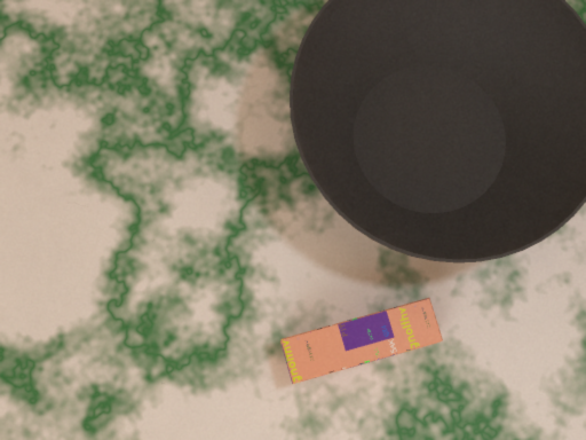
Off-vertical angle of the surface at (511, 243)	20 deg
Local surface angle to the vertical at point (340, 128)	40 deg
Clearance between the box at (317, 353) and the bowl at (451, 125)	32 millimeters
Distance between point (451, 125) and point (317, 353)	175 millimeters
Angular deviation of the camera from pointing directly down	12 deg
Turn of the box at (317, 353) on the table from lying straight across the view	16 deg
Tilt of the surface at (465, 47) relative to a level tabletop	51 deg
